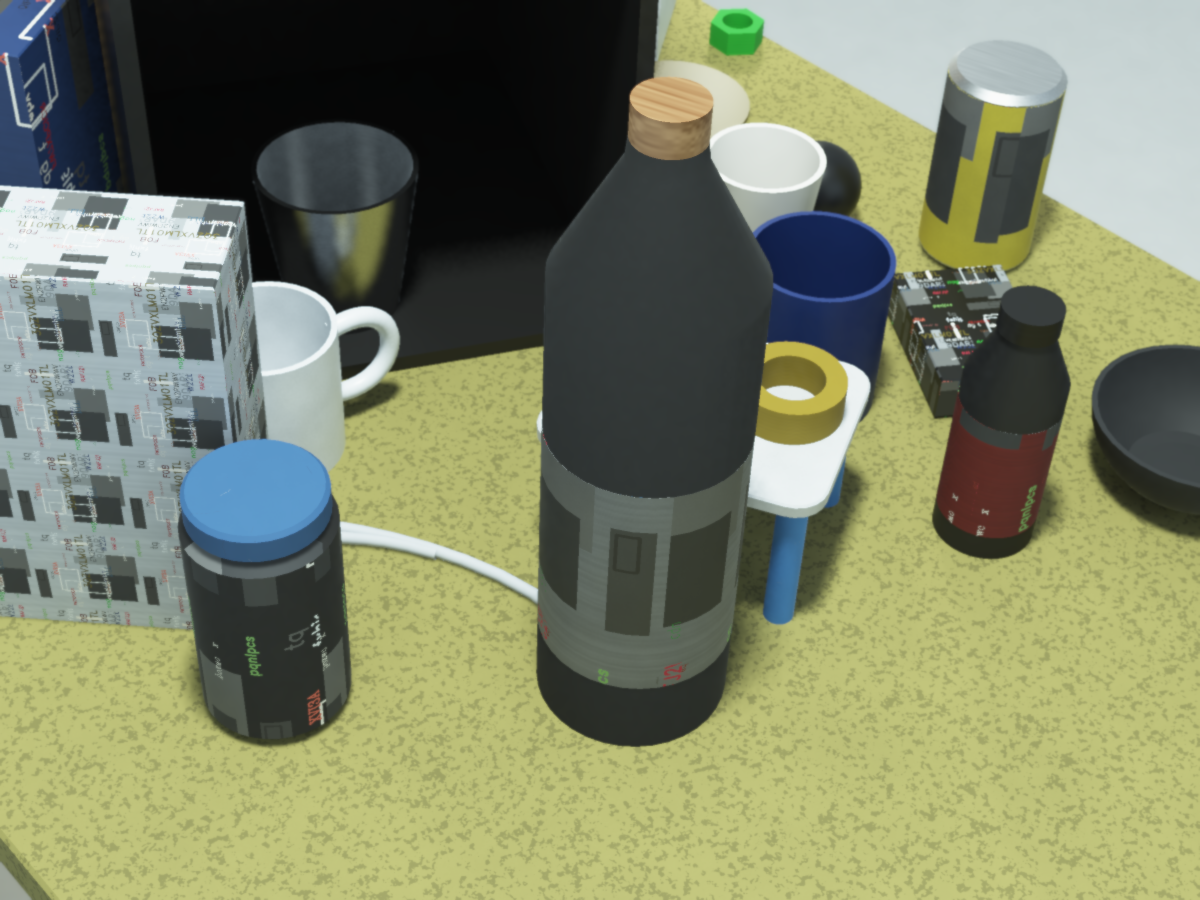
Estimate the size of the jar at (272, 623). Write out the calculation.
Actual size ≈ 13.6 cm
Edges: (247, 440), (289, 736)
Size in pixels = √((289 - 247)² + (736 - 440)²) = 299 px
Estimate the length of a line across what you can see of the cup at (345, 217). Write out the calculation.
Actual size ≈ 7.8 cm
Edges: (260, 205), (409, 226)
Size in pixels = √((409 - 260)² + (226 - 205)²) = 150 px
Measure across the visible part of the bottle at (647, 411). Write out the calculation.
Actual size ≈ 8.5 cm
Edges: (542, 409), (757, 414)
Size in pixels = √((757 - 542)² + (414 - 409)²) = 215 px
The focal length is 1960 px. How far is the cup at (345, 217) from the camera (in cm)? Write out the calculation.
Depth = focal length · actual size / size in pixels = 1960 · 7.8 / 150 = 101.9 cm
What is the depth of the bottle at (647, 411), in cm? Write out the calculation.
Depth = focal length · actual size / size in pixels = 1960 · 8.5 / 215 = 77.5 cm
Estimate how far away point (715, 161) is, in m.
1.10
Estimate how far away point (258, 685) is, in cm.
84.3
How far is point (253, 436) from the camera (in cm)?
88.1
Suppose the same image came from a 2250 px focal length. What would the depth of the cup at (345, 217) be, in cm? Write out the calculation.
Depth = focal length · actual size / size in pixels = 2250 · 7.8 / 150 = 117.0 cm
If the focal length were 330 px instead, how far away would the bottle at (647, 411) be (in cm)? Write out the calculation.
Depth = focal length · actual size / size in pixels = 330 · 8.5 / 215 = 13.0 cm
